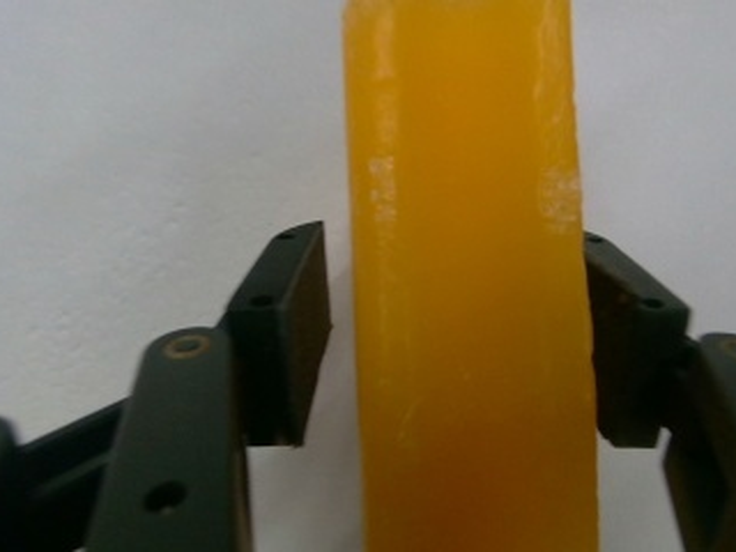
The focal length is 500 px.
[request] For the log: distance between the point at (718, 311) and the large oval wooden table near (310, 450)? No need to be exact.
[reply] This photo doesn't show any large oval wooden table.
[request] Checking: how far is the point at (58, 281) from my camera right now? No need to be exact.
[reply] around 135 millimetres
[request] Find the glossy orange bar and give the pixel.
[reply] (468, 286)
